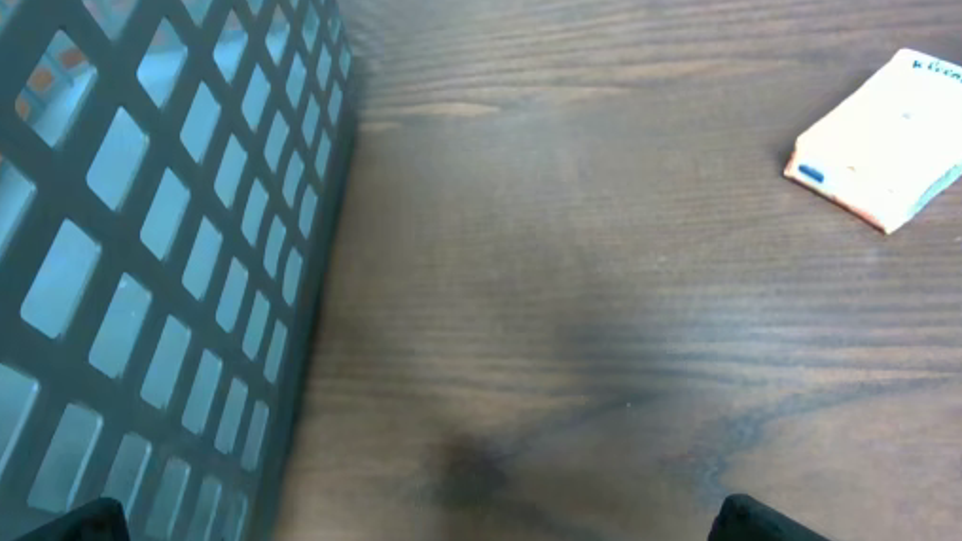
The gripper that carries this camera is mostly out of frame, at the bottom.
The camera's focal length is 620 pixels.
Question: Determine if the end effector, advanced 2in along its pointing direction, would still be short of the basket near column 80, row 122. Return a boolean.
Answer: True

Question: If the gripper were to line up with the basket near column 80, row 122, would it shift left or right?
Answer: Left.

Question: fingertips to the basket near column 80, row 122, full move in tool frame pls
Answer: Left by 2.9in, then up by 2.0in, then forward by 2.7in.

